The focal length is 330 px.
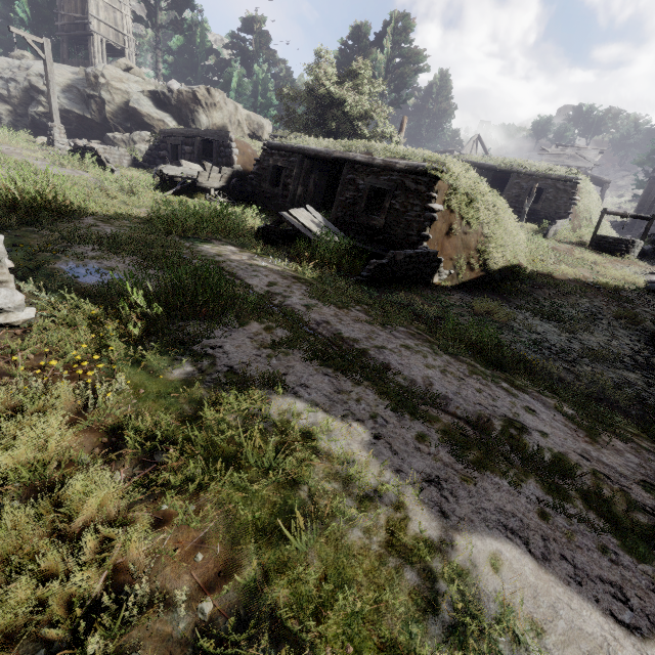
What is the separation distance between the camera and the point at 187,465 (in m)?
2.24

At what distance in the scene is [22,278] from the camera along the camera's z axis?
4016 mm

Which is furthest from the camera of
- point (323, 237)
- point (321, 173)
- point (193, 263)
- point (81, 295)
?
point (321, 173)

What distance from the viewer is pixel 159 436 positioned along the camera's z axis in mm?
2334

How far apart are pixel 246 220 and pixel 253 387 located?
322 inches

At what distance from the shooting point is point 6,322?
310 cm

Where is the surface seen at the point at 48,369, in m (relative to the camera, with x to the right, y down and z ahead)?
(-2.37, 0.36, 2.78)

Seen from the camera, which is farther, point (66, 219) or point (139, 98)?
point (139, 98)

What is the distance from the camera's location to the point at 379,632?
5.49 ft

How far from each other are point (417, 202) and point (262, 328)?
719 cm

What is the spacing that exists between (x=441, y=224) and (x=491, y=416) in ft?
23.8

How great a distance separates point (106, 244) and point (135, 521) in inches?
209

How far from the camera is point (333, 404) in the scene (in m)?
3.12

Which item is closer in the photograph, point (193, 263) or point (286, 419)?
point (286, 419)

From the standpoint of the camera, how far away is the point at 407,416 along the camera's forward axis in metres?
3.27

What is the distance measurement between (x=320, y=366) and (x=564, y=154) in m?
47.2

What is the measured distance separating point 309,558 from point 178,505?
86 cm

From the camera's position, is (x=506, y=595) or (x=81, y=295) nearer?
(x=506, y=595)

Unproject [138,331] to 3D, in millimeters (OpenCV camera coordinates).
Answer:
(-1945, 37, 3373)

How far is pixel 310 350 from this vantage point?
13.2 ft

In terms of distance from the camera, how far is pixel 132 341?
3.39 meters

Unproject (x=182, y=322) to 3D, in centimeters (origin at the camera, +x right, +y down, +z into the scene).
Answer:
(-170, -5, 384)

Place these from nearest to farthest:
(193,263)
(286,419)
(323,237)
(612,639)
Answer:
(612,639) < (286,419) < (193,263) < (323,237)
